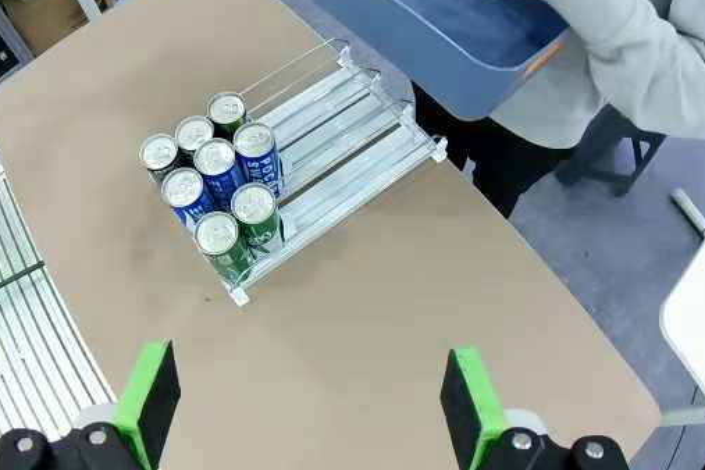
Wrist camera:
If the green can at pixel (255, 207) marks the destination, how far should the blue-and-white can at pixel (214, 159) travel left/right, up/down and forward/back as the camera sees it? Right: 5.2 cm, down: 5.9 cm and back: 2.7 cm.
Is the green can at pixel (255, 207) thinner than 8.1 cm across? Yep.
